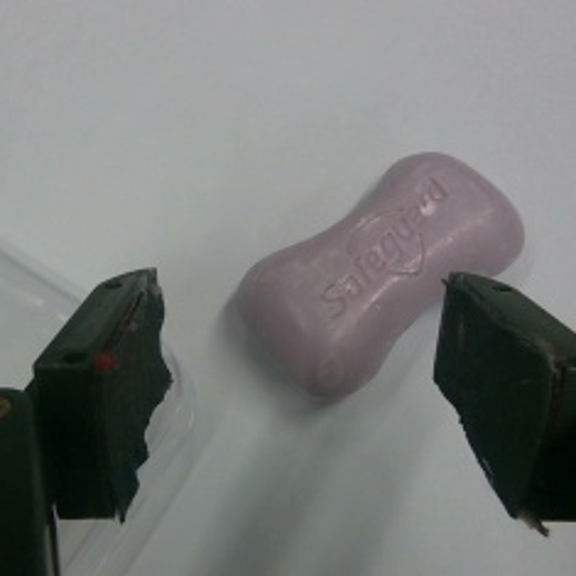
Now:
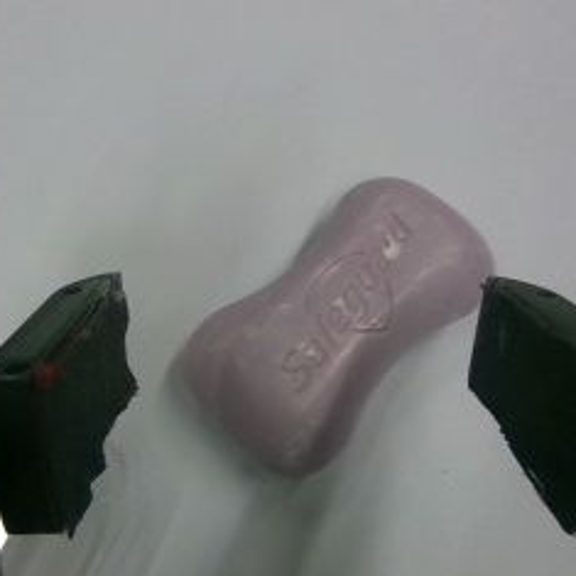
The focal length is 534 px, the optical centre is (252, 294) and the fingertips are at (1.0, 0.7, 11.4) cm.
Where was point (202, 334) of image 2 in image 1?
[256, 269]
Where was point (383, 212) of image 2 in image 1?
[423, 176]
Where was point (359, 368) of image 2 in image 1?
[391, 304]
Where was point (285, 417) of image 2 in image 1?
[321, 339]
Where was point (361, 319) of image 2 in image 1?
[396, 263]
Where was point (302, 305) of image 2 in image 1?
[344, 248]
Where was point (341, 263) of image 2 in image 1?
[382, 216]
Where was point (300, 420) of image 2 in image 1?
[334, 342]
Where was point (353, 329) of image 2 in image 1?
[388, 271]
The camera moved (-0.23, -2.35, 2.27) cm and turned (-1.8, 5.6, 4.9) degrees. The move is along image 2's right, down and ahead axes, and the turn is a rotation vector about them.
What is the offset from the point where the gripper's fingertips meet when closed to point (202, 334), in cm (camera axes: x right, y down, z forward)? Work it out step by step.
Match in image 1: (256, 269)
Lens distortion: small
Corrected for the turn = (256, 269) rotated by (1.8, -5.6, -4.9) degrees = (201, 254)
Parallax in y = 254 - 334 = -80 px
Pixels from centre = 254 - 294 = -40 px
Depth = (focal length * move down - pixels from centre * move ahead) / parallax = (534 * (-2.35) - (-40) * 2.27) / (-80) = (-1254.9 - (-90.8)) / (-80) = -1164.1 / (-80) = 14.6 cm
Right of the camera = (x - centre x) * depth / focal length = (202 - 252) * 14.6 / 534 = -1.4 cm
Down from the camera = (y - centre y) * depth / focal length = (334 - 294) * 14.6 / 534 = 1.1 cm
Offset = (right, down, depth) - fingertips = (-1.4, 1.1, 14.6) - (1.0, 0.7, 11.4) = (-2.4, 0.4, 3.2) cm
Would the fingertips close on that exact spot? no
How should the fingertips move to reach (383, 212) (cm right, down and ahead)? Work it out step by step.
Match in image 1: (423, 176)
Lens distortion: small
Corrected for the turn = (423, 176) rotated by (1.8, -5.6, -4.9) degrees = (357, 150)
Parallax in y = 150 - 212 = -62 px
Pixels from centre = 150 - 294 = -144 px
Depth = (focal length * move down - pixels from centre * move ahead) / parallax = (534 * (-2.35) - (-144) * 2.27) / (-62) = (-1254.9 - (-326.88)) / (-62) = -928.02 / (-62) = 15.0 cm
Right of the camera = (x - centre x) * depth / focal length = (383 - 252) * 15.0 / 534 = 3.7 cm
Down from the camera = (y - centre y) * depth / focal length = (212 - 294) * 15.0 / 534 = -2.3 cm
Offset = (right, down, depth) - fingertips = (3.7, -2.3, 15.0) - (1.0, 0.7, 11.4) = (2.7, -3.0, 3.6) cm
Would the fingertips close on that exact spot? no
